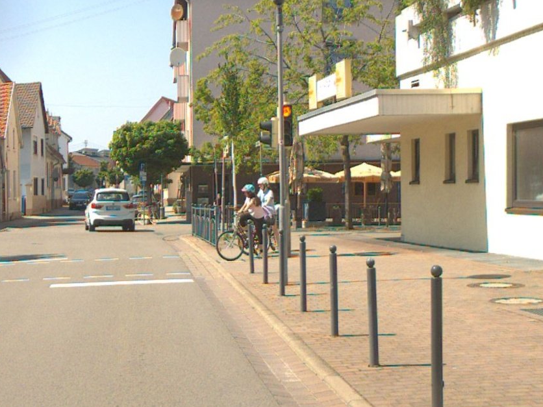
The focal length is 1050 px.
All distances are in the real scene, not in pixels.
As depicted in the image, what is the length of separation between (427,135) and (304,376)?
1589cm

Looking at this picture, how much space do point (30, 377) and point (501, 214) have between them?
44.0 feet

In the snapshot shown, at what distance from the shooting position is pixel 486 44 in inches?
824

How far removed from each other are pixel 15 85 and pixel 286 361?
2143 inches

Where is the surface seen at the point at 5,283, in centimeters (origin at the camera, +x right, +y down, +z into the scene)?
(-462, 133, 1785)

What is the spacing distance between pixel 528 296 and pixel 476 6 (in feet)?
27.6

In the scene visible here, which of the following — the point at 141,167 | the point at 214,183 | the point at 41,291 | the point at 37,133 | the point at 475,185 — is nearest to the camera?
the point at 41,291

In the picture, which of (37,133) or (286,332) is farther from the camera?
(37,133)

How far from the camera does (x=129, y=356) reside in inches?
388

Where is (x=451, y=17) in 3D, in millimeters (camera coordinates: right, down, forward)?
(3754, -3734, 22684)

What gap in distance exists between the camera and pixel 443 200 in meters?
23.5

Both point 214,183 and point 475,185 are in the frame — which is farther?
point 214,183

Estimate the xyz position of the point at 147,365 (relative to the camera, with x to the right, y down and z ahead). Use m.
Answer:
(-1.11, 1.39, 9.31)

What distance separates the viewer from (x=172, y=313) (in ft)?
43.3

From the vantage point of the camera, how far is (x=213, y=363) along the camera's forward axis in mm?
9546

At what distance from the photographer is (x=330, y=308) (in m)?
13.1

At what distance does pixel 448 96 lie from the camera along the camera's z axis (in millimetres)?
21115

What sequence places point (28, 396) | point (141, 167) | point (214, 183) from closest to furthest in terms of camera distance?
point (28, 396), point (141, 167), point (214, 183)

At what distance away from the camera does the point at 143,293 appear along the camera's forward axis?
15663 mm

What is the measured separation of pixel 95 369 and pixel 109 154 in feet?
149

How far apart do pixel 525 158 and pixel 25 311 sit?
33.7 feet

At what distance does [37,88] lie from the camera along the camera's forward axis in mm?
74422
